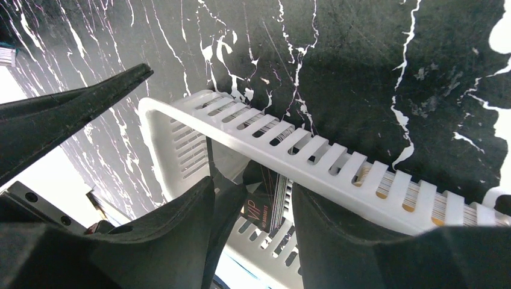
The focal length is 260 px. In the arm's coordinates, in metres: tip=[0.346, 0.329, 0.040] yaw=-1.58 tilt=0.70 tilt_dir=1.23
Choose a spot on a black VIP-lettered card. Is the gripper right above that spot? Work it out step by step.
Black VIP-lettered card: at (260, 212)
Going straight down, the gripper lands at: (257, 176)
Offset right in the picture ≈ 0.005 m
Offset up in the picture ≈ -0.027 m
Picture right, in the arm's axes = (cos(yaw), sin(yaw)) = (cos(-1.58), sin(-1.58)) = (-0.009, -1.000)
Picture up, in the arm's axes = (-sin(yaw), cos(yaw)) = (1.000, -0.009)
Move = offset right · picture right + offset up · picture up = 0.005 · (-0.009, -1.000) + (-0.027) · (1.000, -0.009) = (-0.027, -0.005) m
Goal = tip + move = (0.346, 0.329) + (-0.027, -0.005) = (0.319, 0.324) m
Length of the move = √((-0.027)² + (-0.005)²) = 0.027 m
Lined up (within 0.02 m)? 0.027 ≥ 0.02, so no
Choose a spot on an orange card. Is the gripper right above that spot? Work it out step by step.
Orange card: at (383, 194)
Going straight down, the gripper lands at: (257, 176)
Offset right in the picture ≈ 0.064 m
Offset up in the picture ≈ 0.031 m (measured in the arm's xy plane; from this camera angle, the point appears below the landing spot)
Picture right, in the arm's axes = (cos(yaw), sin(yaw)) = (cos(-1.58), sin(-1.58)) = (-0.009, -1.000)
Picture up, in the arm's axes = (-sin(yaw), cos(yaw)) = (1.000, -0.009)
Move = offset right · picture right + offset up · picture up = 0.064 · (-0.009, -1.000) + 0.031 · (1.000, -0.009) = (0.030, -0.064) m
Goal = tip + move = (0.346, 0.329) + (0.030, -0.064) = (0.376, 0.265) m
Length of the move = √(0.030² + (-0.064)²) = 0.071 m
Lined up (within 0.02 m)? 0.071 ≥ 0.02, so no
